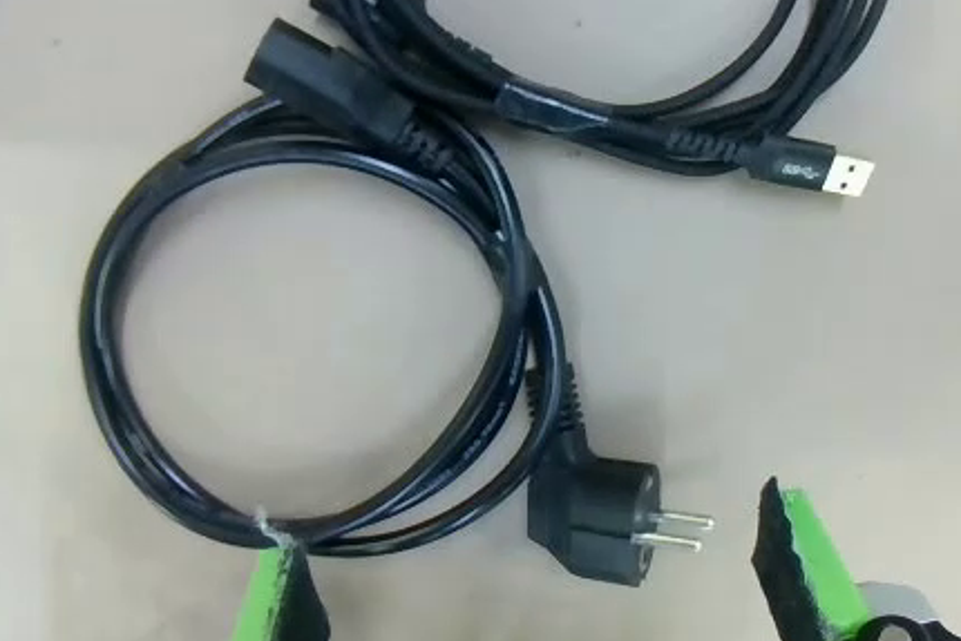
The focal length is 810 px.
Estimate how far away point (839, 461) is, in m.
0.246
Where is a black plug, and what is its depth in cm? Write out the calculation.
Position in the image: (593, 510)
Edge pixels: (539, 543), (629, 460)
Apparent size = √((629 − 539)² + (543 − 460)²) = 122 px
True size ≈ 3.6 cm
Distance from the camera = focal length × true size / apparent size = 810 × 3.6 / 122 = 23.9 cm
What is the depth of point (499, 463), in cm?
25.0
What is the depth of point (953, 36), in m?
0.214
